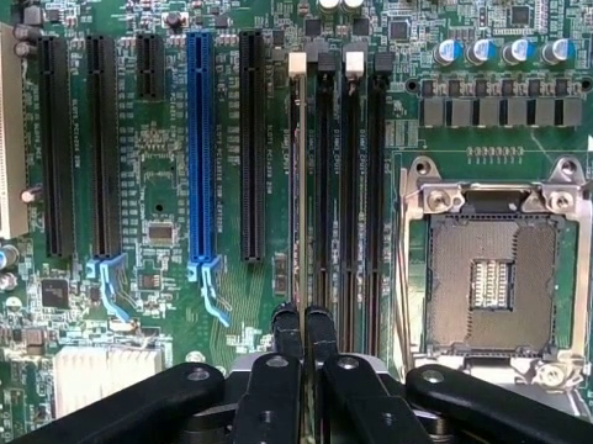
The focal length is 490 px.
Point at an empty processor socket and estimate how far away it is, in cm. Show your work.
Location: (492, 279)
Edges: (491, 353), (495, 215)
Apparent span = √((495 - 491)² + (353 - 215)²) = 138 px
True span ≈ 5.7 cm
Depth = focal length × true span / apparent span = 490 × 5.7 / 138 = 20.2 cm
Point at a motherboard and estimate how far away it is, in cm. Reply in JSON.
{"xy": [162, 210], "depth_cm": 20.3}
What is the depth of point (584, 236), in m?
0.190
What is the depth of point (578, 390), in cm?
19.4
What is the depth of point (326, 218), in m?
0.196
